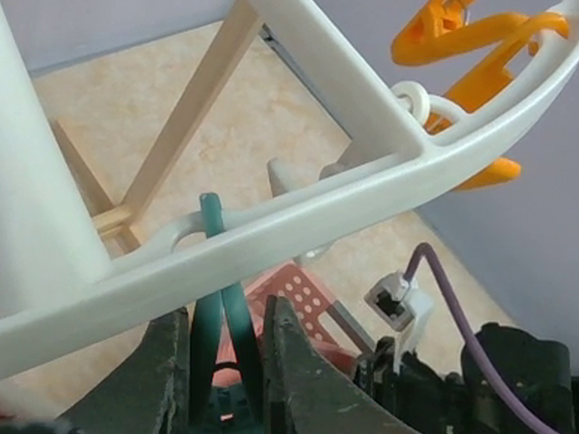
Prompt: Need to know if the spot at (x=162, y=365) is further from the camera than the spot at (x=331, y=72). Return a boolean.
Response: false

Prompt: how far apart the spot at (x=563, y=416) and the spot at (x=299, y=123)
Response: about 58.4cm

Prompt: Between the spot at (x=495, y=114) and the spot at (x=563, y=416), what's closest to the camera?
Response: the spot at (x=495, y=114)

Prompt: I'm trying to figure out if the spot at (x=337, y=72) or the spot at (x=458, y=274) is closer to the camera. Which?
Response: the spot at (x=337, y=72)

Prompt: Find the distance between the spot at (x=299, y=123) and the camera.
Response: about 91.2cm

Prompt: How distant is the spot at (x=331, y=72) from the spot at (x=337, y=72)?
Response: about 0.2cm

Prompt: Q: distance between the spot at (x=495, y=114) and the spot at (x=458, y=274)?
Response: about 79.1cm

